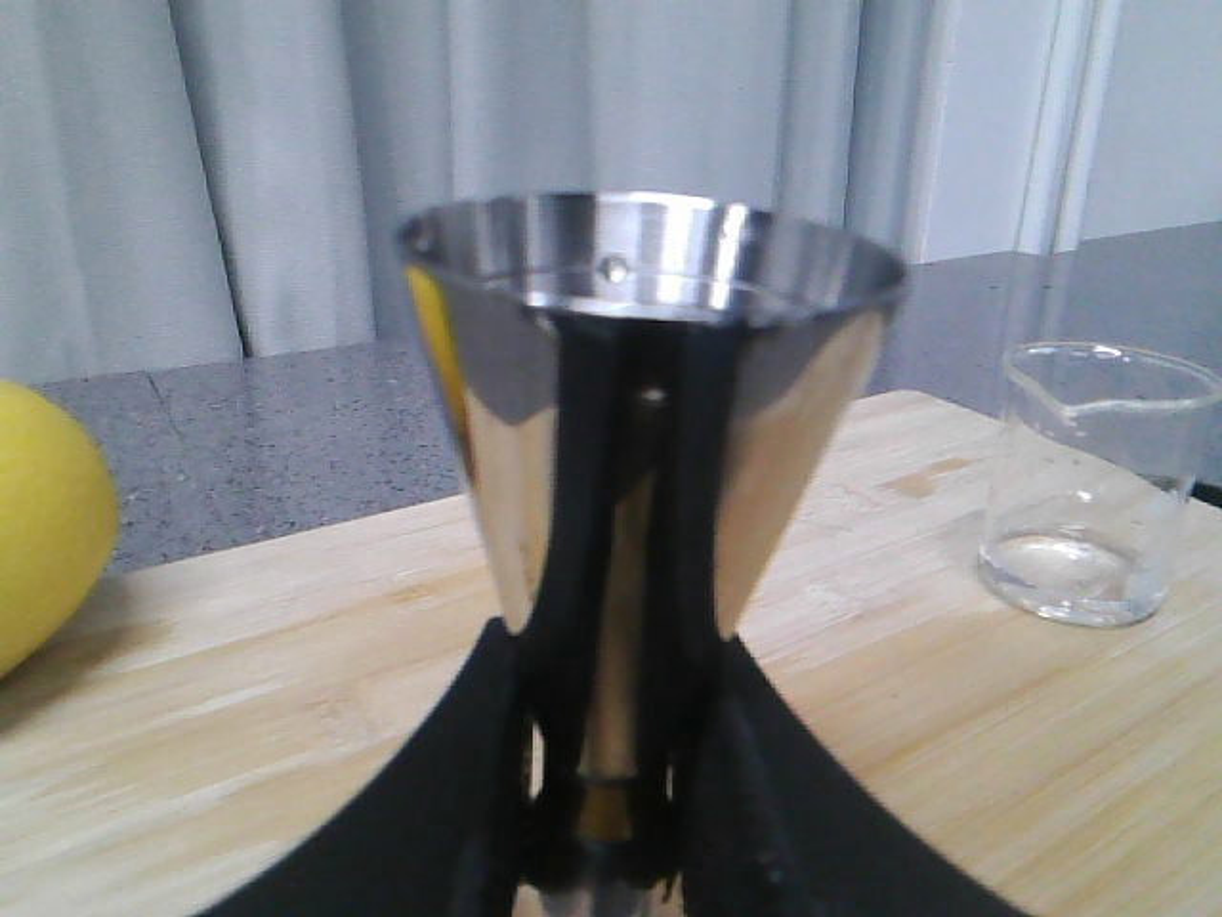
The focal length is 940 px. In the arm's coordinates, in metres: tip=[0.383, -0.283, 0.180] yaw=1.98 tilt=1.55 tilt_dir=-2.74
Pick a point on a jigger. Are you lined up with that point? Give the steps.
Jigger: at (652, 358)
Where the gripper would land if it went straight down: below the picture
Error right in the picture ≈ 0.000 m
Error up in the picture ≈ -0.034 m (measured parallel to the ground, though from here the point appears above the landing spot)
Picture right, in the arm's axes = (cos(yaw), sin(yaw)) = (cos(1.98), sin(1.98)) = (-0.398, 0.917)
Picture up, in the arm's axes = (-sin(yaw), cos(yaw)) = (-0.917, -0.398)
Move = error right × picture right + error up × picture up = 0.000 × (-0.398, 0.917) + (-0.034) × (-0.917, -0.398) = (0.031, 0.014) m
Target = tip + move = (0.383, -0.283) + (0.031, 0.014) = (0.414, -0.269) m
Distance to move = √(0.031² + 0.014²) = 0.034 m
Lined up (within 0.02 m)? 0.034 ≥ 0.02, so no
